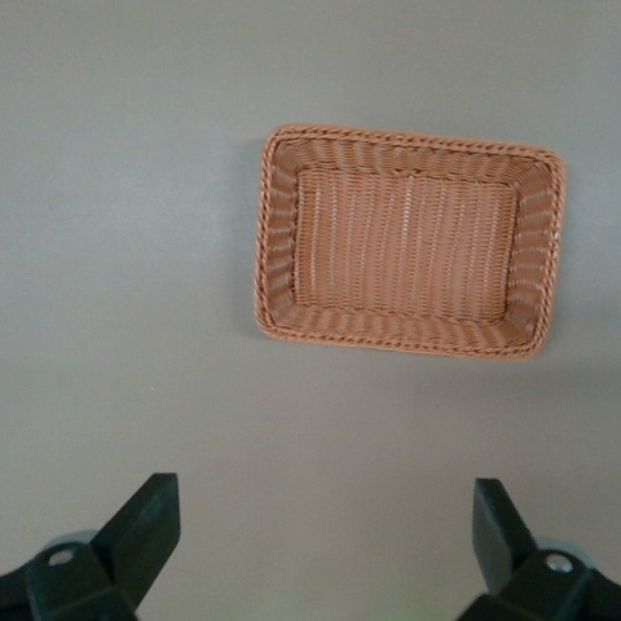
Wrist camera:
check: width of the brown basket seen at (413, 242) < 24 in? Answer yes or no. Yes
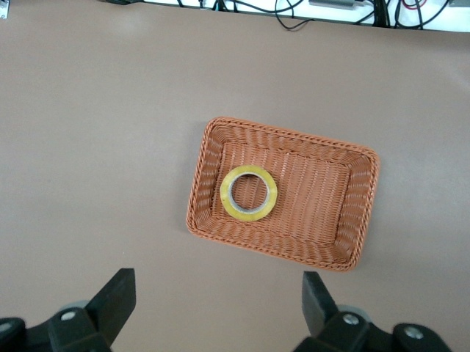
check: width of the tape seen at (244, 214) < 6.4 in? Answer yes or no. Yes
